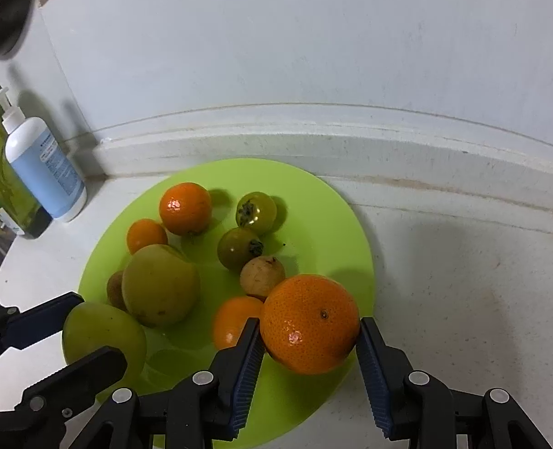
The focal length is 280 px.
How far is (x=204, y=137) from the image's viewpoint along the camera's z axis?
9.46 inches

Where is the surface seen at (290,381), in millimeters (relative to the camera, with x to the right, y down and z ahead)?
(5, 80, 128)

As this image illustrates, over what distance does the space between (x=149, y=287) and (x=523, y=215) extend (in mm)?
294

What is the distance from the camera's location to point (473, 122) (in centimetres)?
17.0

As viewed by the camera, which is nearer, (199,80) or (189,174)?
(199,80)

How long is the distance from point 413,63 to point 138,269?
0.717 ft

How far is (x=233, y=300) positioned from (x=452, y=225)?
0.169 m

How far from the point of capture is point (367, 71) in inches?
6.75

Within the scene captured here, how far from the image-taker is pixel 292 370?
0.100 m

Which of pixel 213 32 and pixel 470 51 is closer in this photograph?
pixel 470 51

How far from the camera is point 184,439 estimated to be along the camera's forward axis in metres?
0.052

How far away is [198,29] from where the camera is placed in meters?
0.172

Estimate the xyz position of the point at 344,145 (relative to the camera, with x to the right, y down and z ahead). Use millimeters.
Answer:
(52, -63, 211)

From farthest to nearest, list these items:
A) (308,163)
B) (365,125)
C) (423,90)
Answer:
(308,163) > (365,125) > (423,90)

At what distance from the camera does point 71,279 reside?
0.222m

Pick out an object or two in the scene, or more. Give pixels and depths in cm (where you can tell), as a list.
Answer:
- blue-and-white pump bottle [44,168]
- lime-green plate [329,209]: 19.0 cm
- yellow-green fruit [160,284]: 14.3 cm
- large green fruit [101,337]: 11.3 cm
- large orange [311,323]: 9.7 cm

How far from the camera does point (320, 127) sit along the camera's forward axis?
211 millimetres

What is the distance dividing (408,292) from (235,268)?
0.112 metres
